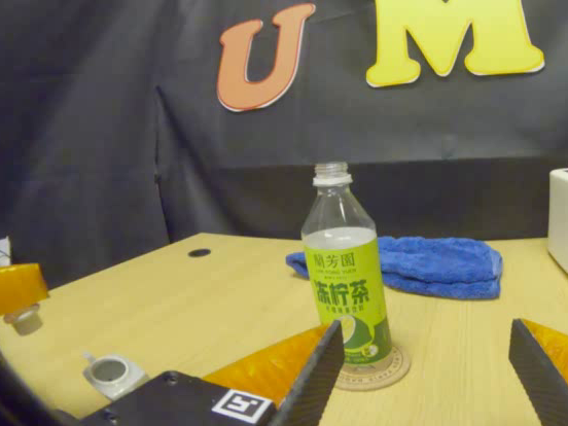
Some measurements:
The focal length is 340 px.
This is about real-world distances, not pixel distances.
distance from the spot at pixel (526, 420) to the spot at pixel (252, 213) is roughly 796 millimetres
From the look of it, the spot at pixel (507, 319) is 299 millimetres from the camera.
The estimated depth of the spot at pixel (260, 182) from the camera is 840 millimetres.
From the look of it, the spot at pixel (526, 420) is 155 millimetres from the camera.
The depth at the spot at pixel (364, 367) is 274 millimetres.
